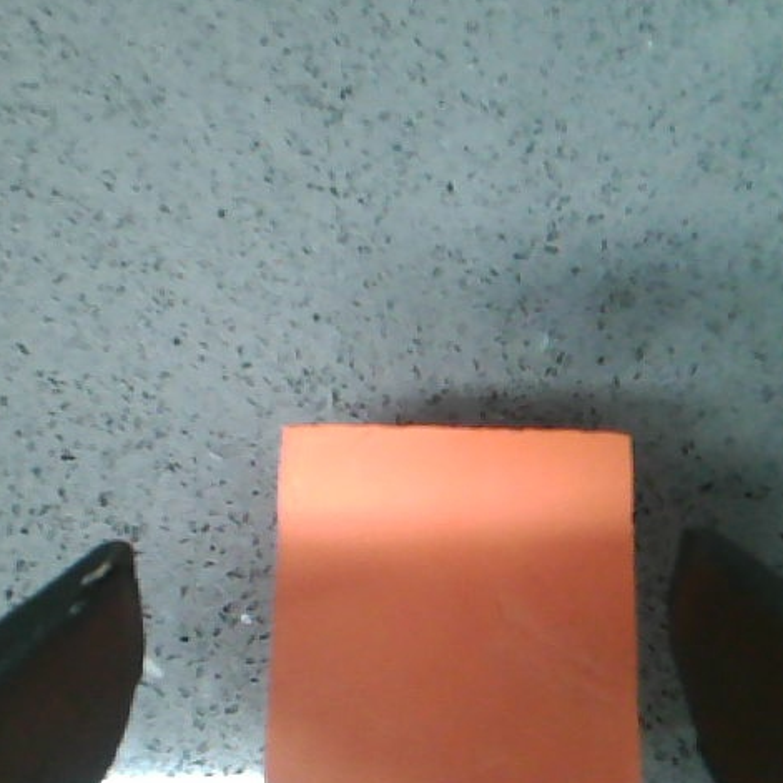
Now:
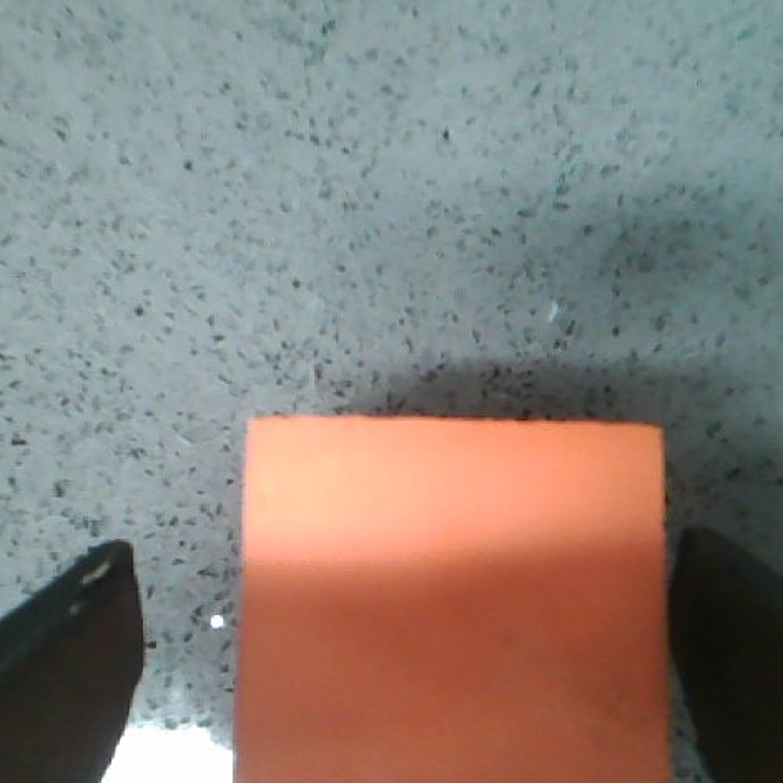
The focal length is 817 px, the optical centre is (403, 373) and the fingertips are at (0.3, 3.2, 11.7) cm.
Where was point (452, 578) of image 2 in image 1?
[453, 559]
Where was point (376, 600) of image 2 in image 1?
[389, 578]
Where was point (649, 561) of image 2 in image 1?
[620, 544]
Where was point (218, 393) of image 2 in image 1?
[246, 414]
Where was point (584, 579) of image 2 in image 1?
[566, 560]
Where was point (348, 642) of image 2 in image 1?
[365, 614]
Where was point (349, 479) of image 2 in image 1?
[367, 477]
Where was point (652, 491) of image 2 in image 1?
[624, 487]
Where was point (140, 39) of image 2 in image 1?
[180, 102]
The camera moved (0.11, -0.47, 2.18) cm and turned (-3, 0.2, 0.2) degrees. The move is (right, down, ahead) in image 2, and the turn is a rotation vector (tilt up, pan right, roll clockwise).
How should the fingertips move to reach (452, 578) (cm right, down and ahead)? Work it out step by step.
Same point in image 1: (453, 559)
Lens distortion: small
With the camera's turn undone = (453, 559) rotated by (3, -0.2, -0.2) degrees = (450, 514)
Parallax in y = 514 - 578 = -64 px
Pixels from centre = 514 - 373 = 141 px
Depth = (focal length * move down - pixels from centre * move ahead) / parallax = (817 * (-0.47) - 141 * 2.18) / (-64) = (-383.99 - 307.38) / (-64) = -691.37 / (-64) = 10.8 cm
Right of the camera = (x - centre x) * depth / focal length = (452 - 403) * 10.8 / 817 = 0.6 cm
Down from the camera = (y - centre y) * depth / focal length = (578 - 373) * 10.8 / 817 = 2.7 cm
From the fingertips = (right, down, depth) - fingertips = (0.6, 2.7, 10.8) - (0.3, 3.2, 11.7) = (0.3, -0.5, -0.9) cm
Would closing now pinch that exact spot? yes
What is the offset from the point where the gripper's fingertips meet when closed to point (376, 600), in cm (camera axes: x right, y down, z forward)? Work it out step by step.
Same point in image 1: (389, 578)
Lens distortion: small
With the camera's turn undone = (389, 578) rotated by (3, -0.2, -0.2) degrees = (387, 533)
Parallax in y = 533 - 600 = -67 px
Pixels from centre = 533 - 373 = 160 px
Depth = (focal length * move down - pixels from centre * move ahead) / parallax = (817 * (-0.47) - 160 * 2.18) / (-67) = (-383.99 - 348.8) / (-67) = -732.79 / (-67) = 10.9 cm
Right of the camera = (x - centre x) * depth / focal length = (376 - 403) * 10.9 / 817 = -0.4 cm
Down from the camera = (y - centre y) * depth / focal length = (600 - 373) * 10.9 / 817 = 3.0 cm
From the fingertips = (right, down, depth) - fingertips = (-0.4, 3.0, 10.9) - (0.3, 3.2, 11.7) = (-0.7, -0.2, -0.8) cm
Would closing now pinch that exact spot? yes
